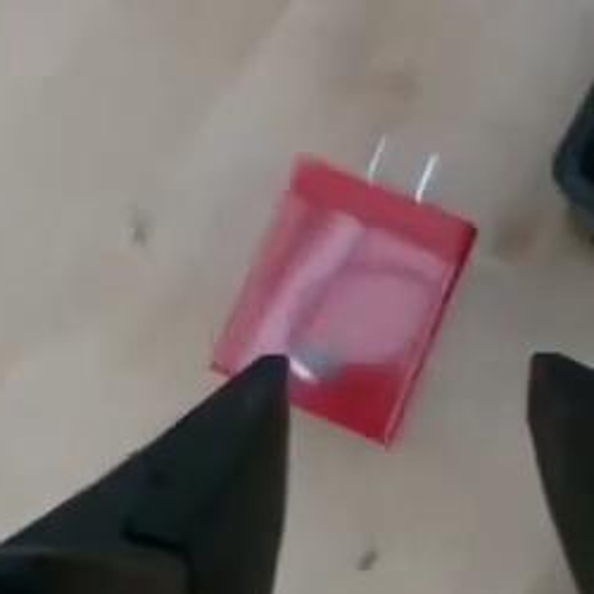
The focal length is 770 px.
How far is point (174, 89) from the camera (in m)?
0.219
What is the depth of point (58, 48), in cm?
22.2
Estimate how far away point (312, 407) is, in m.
0.171
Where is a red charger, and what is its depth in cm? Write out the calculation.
Pixel: (345, 295)
Edge pixels: (299, 407), (392, 188)
Size in the image = sqrt((392 - 299)**2 + (407 - 188)**2) = 238 px
Actual size ~ 5.5 cm
Distance from the camera = focal length * actual size / size in the image = 770 * 5.5 / 238 = 17.8 cm
